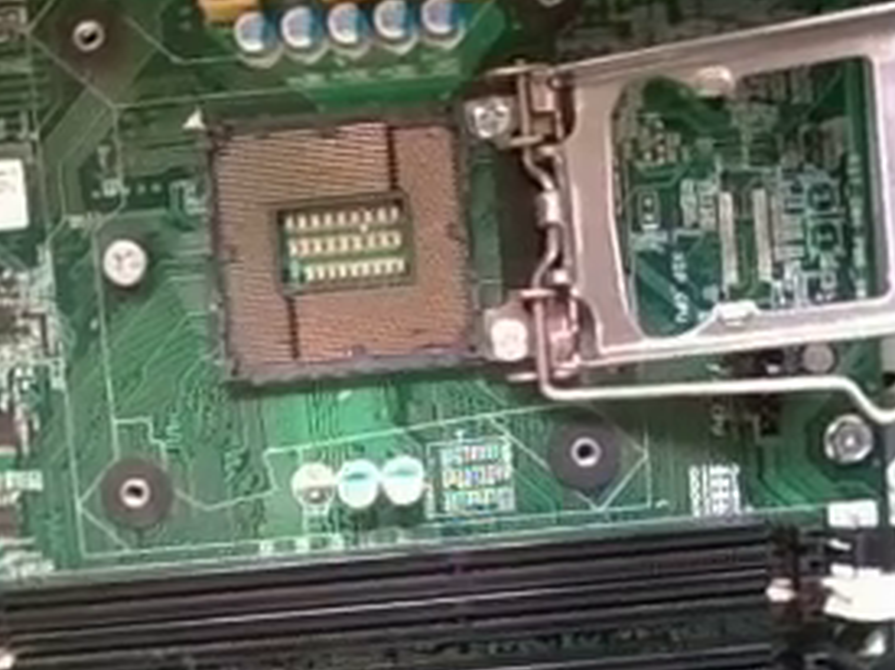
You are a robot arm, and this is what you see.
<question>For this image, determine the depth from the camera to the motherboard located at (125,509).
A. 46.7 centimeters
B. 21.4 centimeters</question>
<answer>B</answer>
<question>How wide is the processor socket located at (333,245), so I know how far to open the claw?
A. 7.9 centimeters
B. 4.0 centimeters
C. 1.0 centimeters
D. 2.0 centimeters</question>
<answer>B</answer>
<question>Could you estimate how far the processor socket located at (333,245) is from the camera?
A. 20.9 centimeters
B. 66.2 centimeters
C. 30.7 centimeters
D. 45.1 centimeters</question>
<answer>A</answer>
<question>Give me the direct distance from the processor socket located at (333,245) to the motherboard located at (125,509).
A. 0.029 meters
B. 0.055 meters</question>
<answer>B</answer>
